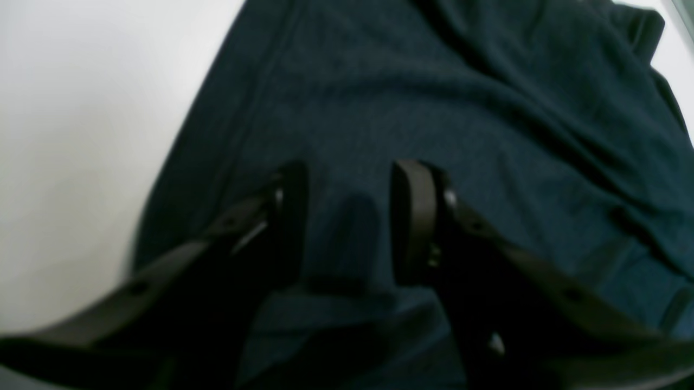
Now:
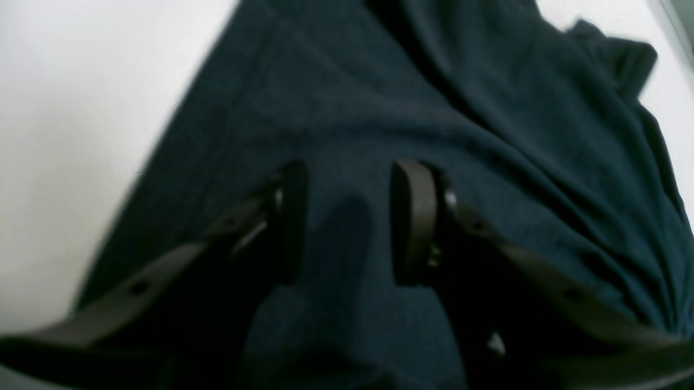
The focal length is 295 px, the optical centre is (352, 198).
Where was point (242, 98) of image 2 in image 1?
[273, 54]
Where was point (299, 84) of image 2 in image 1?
[323, 42]
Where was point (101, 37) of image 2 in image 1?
out of view
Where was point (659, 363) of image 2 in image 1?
on the gripper
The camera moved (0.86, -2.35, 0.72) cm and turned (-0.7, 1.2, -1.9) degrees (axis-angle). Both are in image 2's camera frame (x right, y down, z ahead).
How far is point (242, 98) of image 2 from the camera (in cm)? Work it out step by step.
Match in image 1: (273, 54)
Lens distortion: small
Corrected for the turn = (273, 54) rotated by (0.7, -1.2, 1.9) degrees = (271, 46)
Parallax in y = 46 − 98 = -52 px
Pixels from centre = 46 − 198 = -152 px
Depth = (focal length × move down − pixels from centre × move ahead) / parallax = (295 × (-2.35) − (-152) × 0.72) / (-52) = (-693.25 − (-109.44)) / (-52) = -583.81 / (-52) = 11.2 cm
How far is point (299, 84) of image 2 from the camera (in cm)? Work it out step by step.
Match in image 1: (323, 42)
Lens distortion: small
Corrected for the turn = (323, 42) rotated by (0.7, -1.2, 1.9) degrees = (322, 36)
Parallax in y = 36 − 84 = -48 px
Pixels from centre = 36 − 198 = -162 px
Depth = (focal length × move down − pixels from centre × move ahead) / parallax = (295 × (-2.35) − (-162) × 0.72) / (-48) = (-693.25 − (-116.64)) / (-48) = -576.61 / (-48) = 12.0 cm
